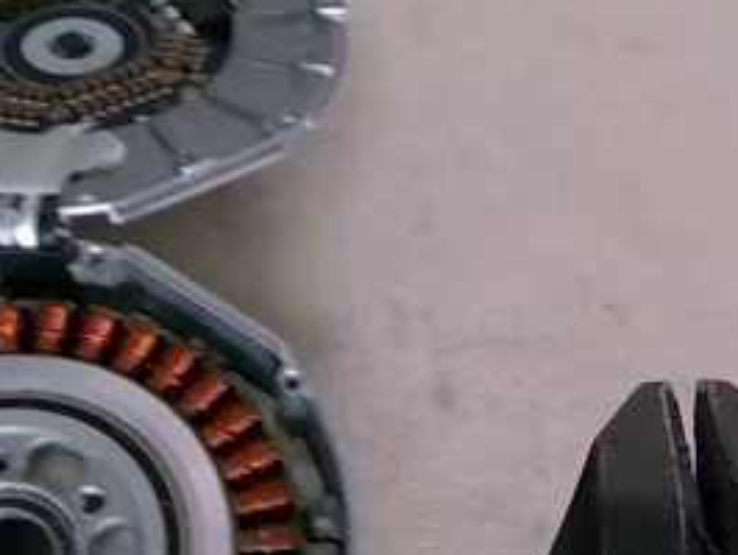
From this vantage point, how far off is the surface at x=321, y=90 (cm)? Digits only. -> 18.6
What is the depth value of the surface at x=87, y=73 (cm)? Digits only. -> 19.1
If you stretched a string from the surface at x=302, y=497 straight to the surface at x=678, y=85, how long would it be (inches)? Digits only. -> 4.7
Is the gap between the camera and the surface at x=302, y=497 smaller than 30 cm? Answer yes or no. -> yes
